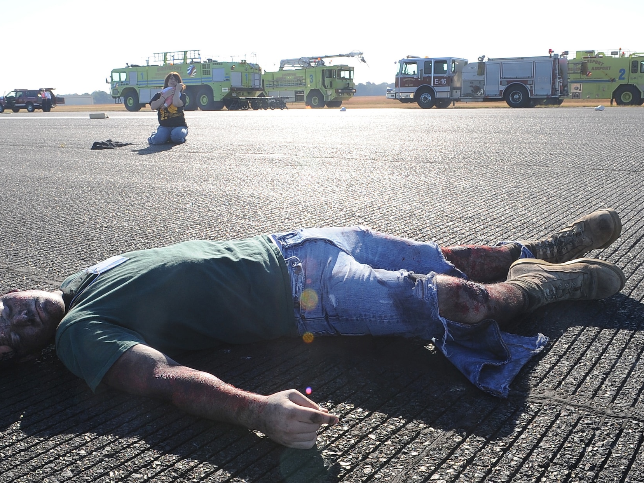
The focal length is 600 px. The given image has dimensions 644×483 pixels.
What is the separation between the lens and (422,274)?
2193 millimetres

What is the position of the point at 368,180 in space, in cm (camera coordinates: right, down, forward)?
(44, -57, 564)

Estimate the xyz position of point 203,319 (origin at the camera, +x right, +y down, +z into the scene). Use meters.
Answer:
(-0.40, 0.27, 2.03)

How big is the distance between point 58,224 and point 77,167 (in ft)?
10.6

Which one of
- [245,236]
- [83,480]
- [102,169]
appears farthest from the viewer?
[102,169]

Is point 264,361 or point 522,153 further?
point 522,153

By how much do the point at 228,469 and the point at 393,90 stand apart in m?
27.1

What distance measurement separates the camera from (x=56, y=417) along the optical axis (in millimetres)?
1825

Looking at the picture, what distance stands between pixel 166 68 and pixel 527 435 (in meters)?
32.5

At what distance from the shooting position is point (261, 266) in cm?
210

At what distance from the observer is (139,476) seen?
1.56 meters

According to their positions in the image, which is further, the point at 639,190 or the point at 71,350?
the point at 639,190

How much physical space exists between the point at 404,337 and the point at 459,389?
0.31 m

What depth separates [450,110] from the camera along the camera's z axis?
73.8 feet

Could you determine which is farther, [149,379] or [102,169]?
[102,169]

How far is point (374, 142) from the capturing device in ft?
30.9

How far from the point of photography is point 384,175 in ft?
19.5

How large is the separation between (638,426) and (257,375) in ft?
3.80

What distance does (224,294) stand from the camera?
2.02m

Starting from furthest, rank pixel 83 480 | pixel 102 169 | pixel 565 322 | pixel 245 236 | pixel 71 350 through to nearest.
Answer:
1. pixel 102 169
2. pixel 245 236
3. pixel 565 322
4. pixel 71 350
5. pixel 83 480

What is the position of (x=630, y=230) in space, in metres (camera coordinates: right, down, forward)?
(1.82, -0.07, 3.59)

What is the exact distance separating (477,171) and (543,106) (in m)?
22.2

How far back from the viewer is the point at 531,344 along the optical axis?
6.95ft
